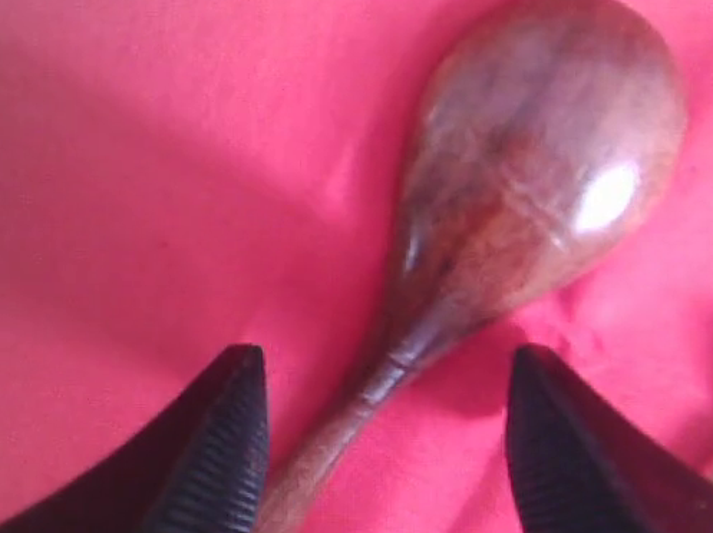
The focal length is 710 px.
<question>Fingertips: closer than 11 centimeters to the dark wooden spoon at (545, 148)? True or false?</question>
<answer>True</answer>
